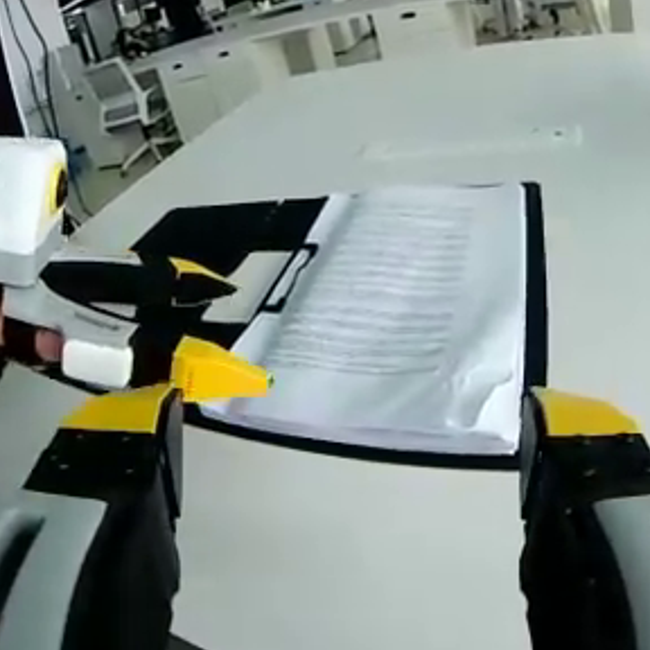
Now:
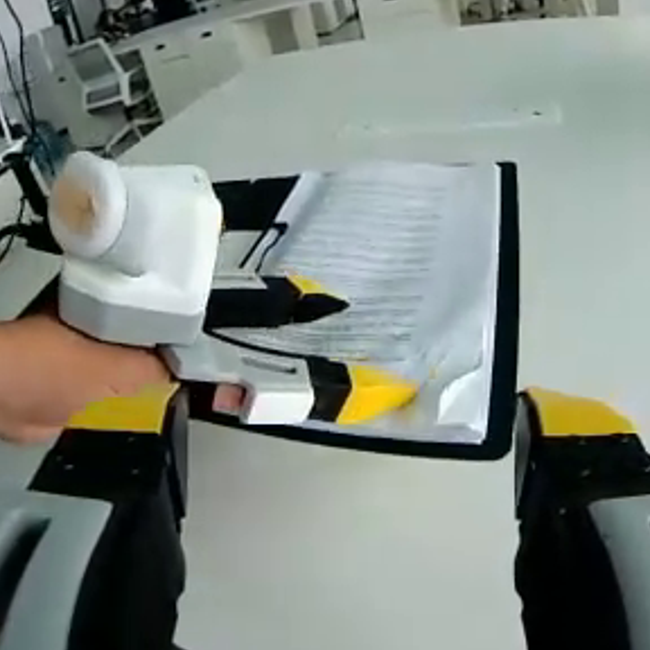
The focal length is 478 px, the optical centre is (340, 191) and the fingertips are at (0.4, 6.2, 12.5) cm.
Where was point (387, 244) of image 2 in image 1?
[417, 263]
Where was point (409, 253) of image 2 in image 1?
[439, 272]
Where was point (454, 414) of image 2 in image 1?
[488, 425]
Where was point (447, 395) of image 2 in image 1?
[480, 408]
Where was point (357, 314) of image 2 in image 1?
[390, 330]
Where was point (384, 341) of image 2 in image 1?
[417, 356]
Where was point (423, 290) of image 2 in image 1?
[453, 306]
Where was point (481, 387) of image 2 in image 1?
[512, 398]
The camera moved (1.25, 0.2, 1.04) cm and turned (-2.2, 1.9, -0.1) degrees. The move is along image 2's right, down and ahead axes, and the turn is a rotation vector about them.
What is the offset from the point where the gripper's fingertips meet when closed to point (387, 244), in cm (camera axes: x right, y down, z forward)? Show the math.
Match in image 1: (417, 263)
Lens distortion: too large to triangulate
Estimated depth ~ 38.3 cm
Right of the camera = (x - centre x) * depth / focal length = (387 - 340) * 38.3 / 478 = 3.8 cm
Down from the camera = (y - centre y) * depth / focal length = (244 - 191) * 38.3 / 478 = 4.2 cm
Offset = (right, down, depth) - fingertips = (3.8, 4.2, 38.3) - (0.4, 6.2, 12.5) = (3.4, -2.0, 25.8) cm
Would the fingertips close on that exact spot? no
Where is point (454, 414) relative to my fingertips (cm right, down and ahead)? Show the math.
Match in image 1: (488, 425)
Lens distortion: too large to triangulate
Estimated depth ~ 23.0 cm
Right of the camera ~ 6.1 cm
Down from the camera ~ 11.9 cm
Offset = (right, down, depth) - fingertips = (6.1, 11.9, 23.0) - (0.4, 6.2, 12.5) = (5.7, 5.7, 10.5) cm
Would the fingertips close on that exact spot? no
